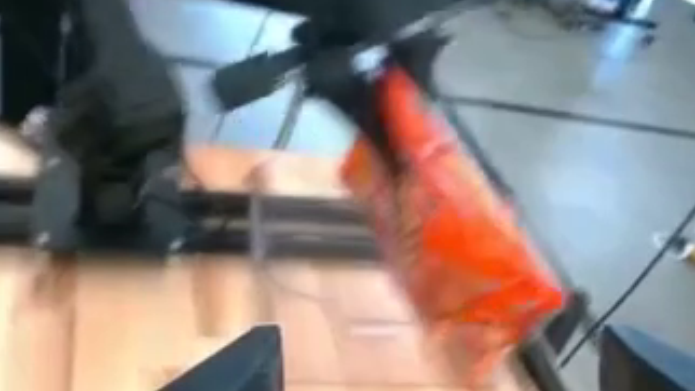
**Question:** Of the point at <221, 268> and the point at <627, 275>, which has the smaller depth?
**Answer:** the point at <221, 268>

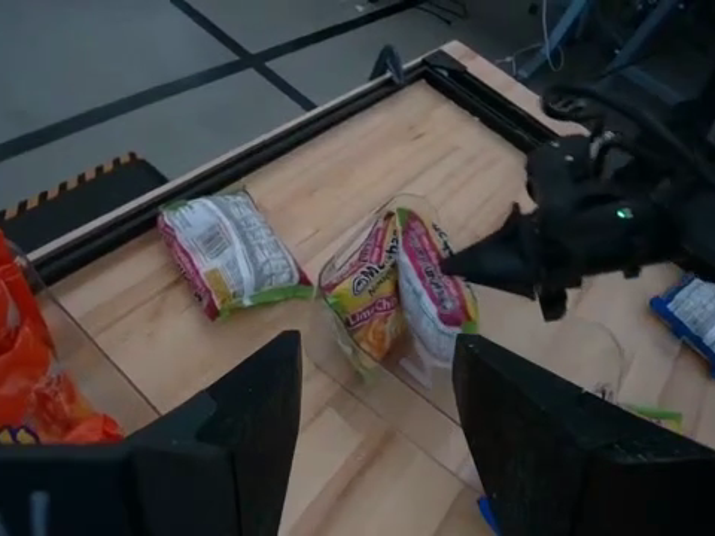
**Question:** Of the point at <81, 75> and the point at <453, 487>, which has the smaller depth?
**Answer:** the point at <453, 487>

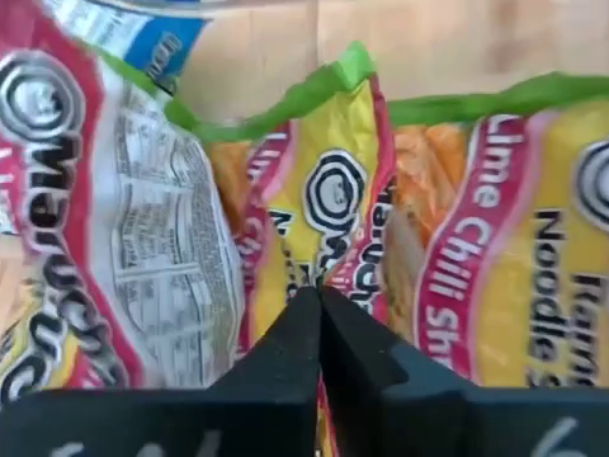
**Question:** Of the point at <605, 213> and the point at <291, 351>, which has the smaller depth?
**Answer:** the point at <291, 351>

